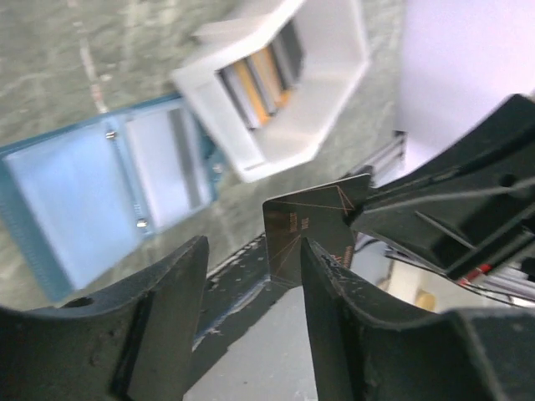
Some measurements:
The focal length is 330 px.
In this wrist-cam shot, is the dark VIP card right of the fingers? (yes/no)
Answer:
yes
